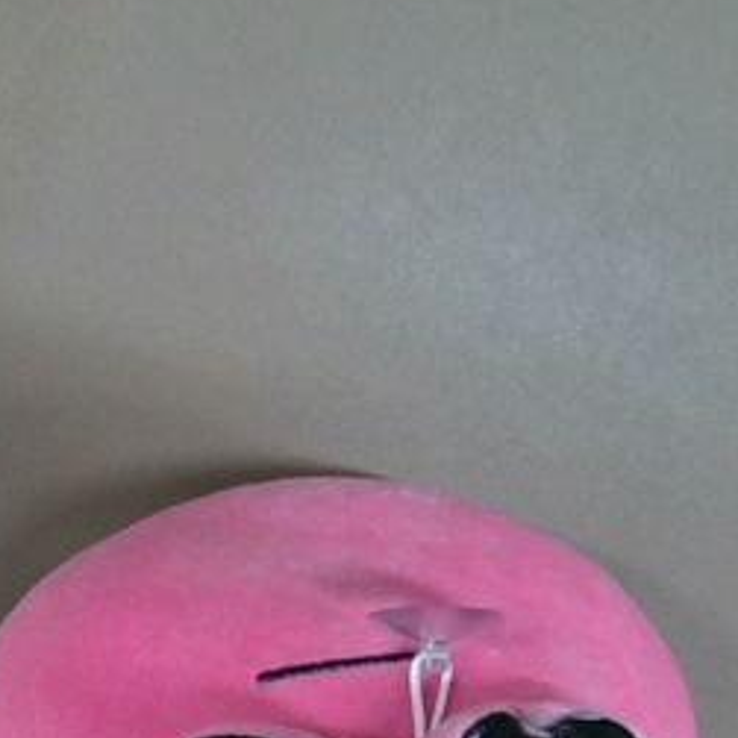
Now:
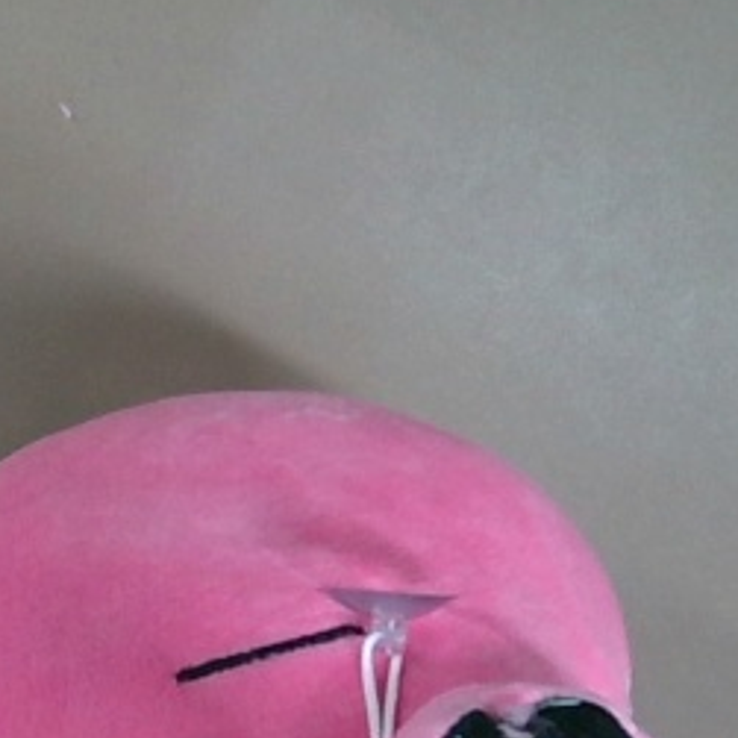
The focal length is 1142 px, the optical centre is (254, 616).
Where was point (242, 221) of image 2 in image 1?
[138, 252]
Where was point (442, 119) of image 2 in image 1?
[375, 52]
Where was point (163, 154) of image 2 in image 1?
[12, 187]
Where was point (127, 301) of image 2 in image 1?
[11, 392]
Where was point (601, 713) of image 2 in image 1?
moved
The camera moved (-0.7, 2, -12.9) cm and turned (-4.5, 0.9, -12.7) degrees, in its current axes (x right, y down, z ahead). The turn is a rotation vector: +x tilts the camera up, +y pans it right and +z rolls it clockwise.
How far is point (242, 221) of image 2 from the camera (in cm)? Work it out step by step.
Same point in image 1: (138, 252)
Lens distortion: small
Without the rotation = (138, 252) rotated by (4.5, -0.9, 12.7) degrees = (212, 131)
Shift in y = 131 - 221 = -90 px
Pixels from centre = 131 - 616 = -485 px
Depth = (focal length * move down - pixels from centre * move ahead) / shift = (1142 * 2 - (-485) * (-12.9)) / (-90) = (2284 - 6256.5) / (-90) = -3972.5 / (-90) = 44.1 cm
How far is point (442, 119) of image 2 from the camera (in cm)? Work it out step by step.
Same point in image 1: (375, 52)
Lens distortion: small
Without the rotation = (375, 52) rotated by (4.5, -0.9, 12.7) degrees = (498, -21)
Shift in y = -21 - 119 = -140 px
Pixels from centre = -21 - 616 = -637 px
Depth = (focal length * move down - pixels from centre * move ahead) / shift = (1142 * 2 - (-637) * (-12.9)) / (-140) = (2284 - 8217.3) / (-140) = -5933.3 / (-140) = 42.4 cm
